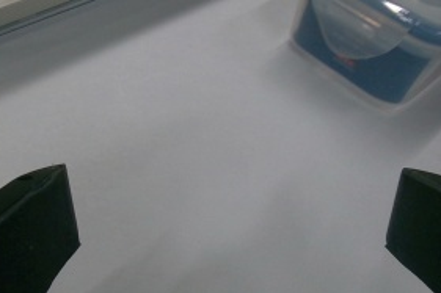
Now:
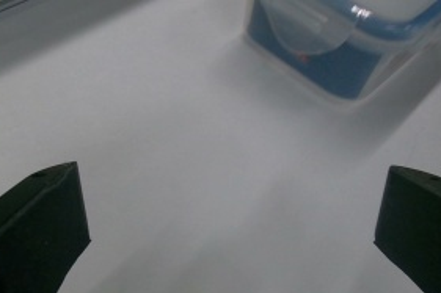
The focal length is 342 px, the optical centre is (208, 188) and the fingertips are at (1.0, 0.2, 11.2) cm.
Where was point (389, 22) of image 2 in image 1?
out of view
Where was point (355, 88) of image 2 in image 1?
[399, 92]
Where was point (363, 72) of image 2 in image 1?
[409, 77]
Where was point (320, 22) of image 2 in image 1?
[373, 28]
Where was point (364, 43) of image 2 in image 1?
[415, 48]
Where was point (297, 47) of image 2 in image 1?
[346, 52]
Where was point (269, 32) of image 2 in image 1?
[318, 37]
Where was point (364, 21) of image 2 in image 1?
[417, 27]
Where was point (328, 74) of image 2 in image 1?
[374, 78]
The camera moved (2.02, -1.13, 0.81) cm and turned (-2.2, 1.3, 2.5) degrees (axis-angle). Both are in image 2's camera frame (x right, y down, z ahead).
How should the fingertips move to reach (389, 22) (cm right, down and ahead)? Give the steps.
Match in image 1: out of view, so can't triangulate
Estimated depth ≈ 13.5 cm
Right of the camera = (x - centre x) × depth / focal length = (389 - 208) × 13.5 / 342 = 7.1 cm
Down from the camera = (y - centre y) × depth / focal length = (22 - 188) × 13.5 / 342 = -6.6 cm
From the fingertips = (right, down, depth) - fingertips = (7.1, -6.6, 13.5) - (1.0, 0.2, 11.2) = (6.1, -6.8, 2.3) cm
Between the fingers? no
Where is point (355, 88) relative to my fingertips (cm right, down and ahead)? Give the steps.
Match in image 1: (399, 92)
Lens distortion: small
Without the rotation = (399, 92) rotated by (2.2, -1.3, -2.5) degrees = (387, 71)
Parallax in x = 387 - 355 = 32 px
Pixels from centre = 387 - 208 = 179 px
Depth = (focal length × move right - pixels from centre × move ahead) / parallax = (342 × 2.02 - 179 × 0.81) / 32 = (690.84 - 144.99) / 32 = 545.85 / 32 = 17.1 cm
Right of the camera = (x - centre x) × depth / focal length = (355 - 208) × 17.1 / 342 = 7.4 cm
Down from the camera = (y - centre y) × depth / focal length = (88 - 188) × 17.1 / 342 = -5.0 cm
From the fingertips = (right, down, depth) - fingertips = (7.4, -5.0, 17.1) - (1.0, 0.2, 11.2) = (6.4, -5.2, 5.9) cm
Between the fingers? no
